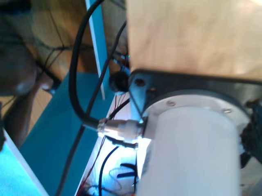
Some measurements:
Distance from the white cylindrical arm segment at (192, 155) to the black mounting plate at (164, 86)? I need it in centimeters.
8.1 centimeters
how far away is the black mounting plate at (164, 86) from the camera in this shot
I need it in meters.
0.260 meters
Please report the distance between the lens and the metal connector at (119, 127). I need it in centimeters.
26.8 centimeters
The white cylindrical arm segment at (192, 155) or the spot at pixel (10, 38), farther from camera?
the spot at pixel (10, 38)
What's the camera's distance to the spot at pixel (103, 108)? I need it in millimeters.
1385 millimeters
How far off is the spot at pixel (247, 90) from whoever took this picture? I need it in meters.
0.240 meters
